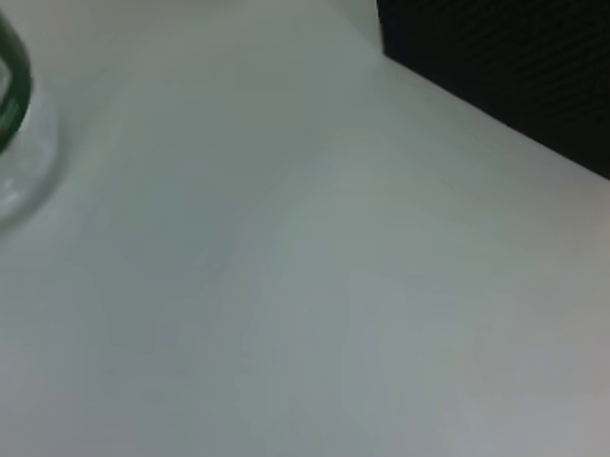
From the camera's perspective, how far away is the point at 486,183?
0.853 ft

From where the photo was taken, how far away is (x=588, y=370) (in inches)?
9.34

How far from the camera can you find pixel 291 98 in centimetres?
27.9

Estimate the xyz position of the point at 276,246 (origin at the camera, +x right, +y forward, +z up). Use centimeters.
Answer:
(-0.7, 26.2, -0.5)

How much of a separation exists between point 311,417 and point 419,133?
0.080 meters

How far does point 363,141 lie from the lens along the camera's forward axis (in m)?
0.270

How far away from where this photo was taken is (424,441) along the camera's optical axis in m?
0.237

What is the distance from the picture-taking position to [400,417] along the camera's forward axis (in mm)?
240

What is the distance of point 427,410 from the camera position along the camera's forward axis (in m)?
0.239

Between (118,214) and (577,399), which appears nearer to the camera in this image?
(577,399)

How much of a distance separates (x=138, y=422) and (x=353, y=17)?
12.6 centimetres

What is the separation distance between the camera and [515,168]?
0.260m

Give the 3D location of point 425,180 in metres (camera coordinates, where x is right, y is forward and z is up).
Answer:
(0.031, 0.263, 0.012)

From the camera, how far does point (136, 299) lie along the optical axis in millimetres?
262

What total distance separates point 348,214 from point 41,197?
0.278 feet

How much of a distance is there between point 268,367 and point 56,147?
0.284 ft

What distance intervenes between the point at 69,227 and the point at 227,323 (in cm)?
5.3

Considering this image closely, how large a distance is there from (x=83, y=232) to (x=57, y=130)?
0.030m

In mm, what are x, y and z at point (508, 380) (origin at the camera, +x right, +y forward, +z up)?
(48, 239, -36)
